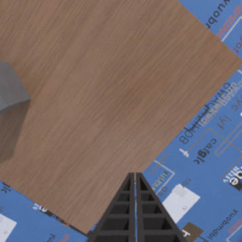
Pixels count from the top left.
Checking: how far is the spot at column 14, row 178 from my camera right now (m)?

Maybe 0.234 m.

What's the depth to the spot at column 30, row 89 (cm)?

The camera is 20.4 cm from the spot at column 30, row 89.

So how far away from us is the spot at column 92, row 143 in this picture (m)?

The camera is 0.216 m from the spot at column 92, row 143.

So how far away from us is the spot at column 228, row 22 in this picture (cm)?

Estimated at 17.7 cm.

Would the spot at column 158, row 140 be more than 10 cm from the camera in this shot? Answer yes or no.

yes

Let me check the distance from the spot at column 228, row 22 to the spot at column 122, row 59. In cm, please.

roughly 10.0 cm

